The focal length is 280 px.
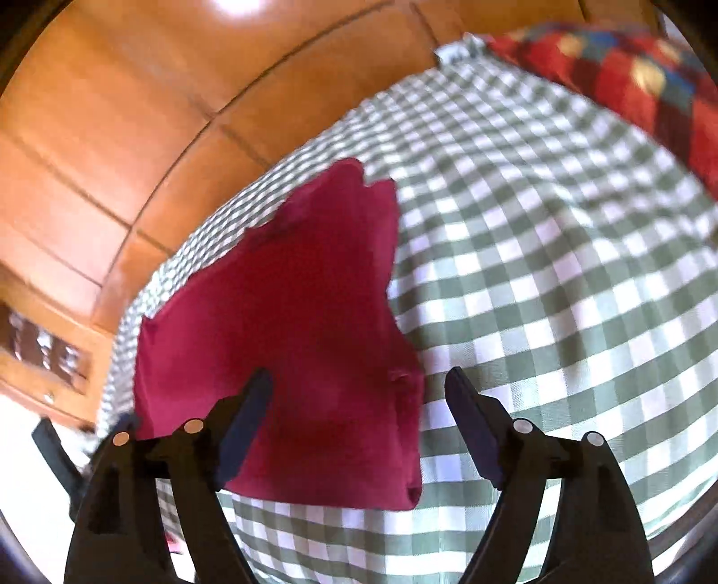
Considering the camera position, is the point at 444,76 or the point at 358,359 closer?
the point at 358,359

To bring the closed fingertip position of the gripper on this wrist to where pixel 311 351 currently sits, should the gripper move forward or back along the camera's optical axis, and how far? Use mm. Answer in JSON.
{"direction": "forward", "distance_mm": 39}

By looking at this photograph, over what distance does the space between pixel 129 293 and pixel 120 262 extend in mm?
160

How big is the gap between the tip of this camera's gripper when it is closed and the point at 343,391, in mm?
23

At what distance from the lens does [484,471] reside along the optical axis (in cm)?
7.1

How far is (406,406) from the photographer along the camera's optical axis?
5.02 inches

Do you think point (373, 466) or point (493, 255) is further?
point (493, 255)

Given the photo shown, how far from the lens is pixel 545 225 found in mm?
132

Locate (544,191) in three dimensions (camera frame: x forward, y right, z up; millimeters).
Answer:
(139, 117, 69)

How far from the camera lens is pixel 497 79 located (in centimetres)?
20.3

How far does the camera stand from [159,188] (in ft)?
1.50

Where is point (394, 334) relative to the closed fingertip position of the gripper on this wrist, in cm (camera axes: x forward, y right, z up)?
(2.2, 1.8, 1.8)

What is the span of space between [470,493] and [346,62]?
52.6cm

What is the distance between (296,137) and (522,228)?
43.9 cm

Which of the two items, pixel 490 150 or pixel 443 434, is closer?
pixel 443 434

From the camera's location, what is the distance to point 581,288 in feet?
0.34

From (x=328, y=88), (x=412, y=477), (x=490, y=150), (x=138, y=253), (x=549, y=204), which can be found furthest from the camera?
(x=138, y=253)

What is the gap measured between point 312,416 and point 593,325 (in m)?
0.15

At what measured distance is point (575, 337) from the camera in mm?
98

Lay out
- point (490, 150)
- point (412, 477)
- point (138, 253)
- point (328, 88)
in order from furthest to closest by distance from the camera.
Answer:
point (138, 253)
point (328, 88)
point (490, 150)
point (412, 477)

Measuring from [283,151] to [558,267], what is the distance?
0.49m

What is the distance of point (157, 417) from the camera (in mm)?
239

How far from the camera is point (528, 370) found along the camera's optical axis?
10.7 centimetres

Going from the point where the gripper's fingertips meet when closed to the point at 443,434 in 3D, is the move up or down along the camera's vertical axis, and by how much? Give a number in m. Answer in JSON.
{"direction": "down", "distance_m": 0.025}

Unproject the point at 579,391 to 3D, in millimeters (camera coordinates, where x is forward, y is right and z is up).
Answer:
(87, 94, -39)

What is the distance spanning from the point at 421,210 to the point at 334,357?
118mm

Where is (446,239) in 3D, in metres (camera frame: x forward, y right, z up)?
(0.167, 0.054, 0.038)
